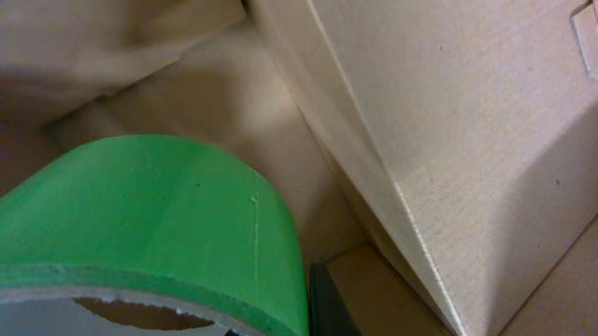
Seen from the camera, the spot at pixel <464, 45> lies at a depth of 98 mm.
The spot at pixel <420, 159> appears at a camera distance of 93 mm.
From the lens, the spot at pixel <175, 202> is about 64 mm away.
For the spot at pixel <220, 72> versus the spot at pixel <474, 55>, the deeper object is the spot at pixel <220, 72>.
The distance from the spot at pixel <474, 55> to the spot at pixel <220, 72> is 128 mm.
The z-distance from the camera to the spot at pixel <487, 314> is 105 mm.
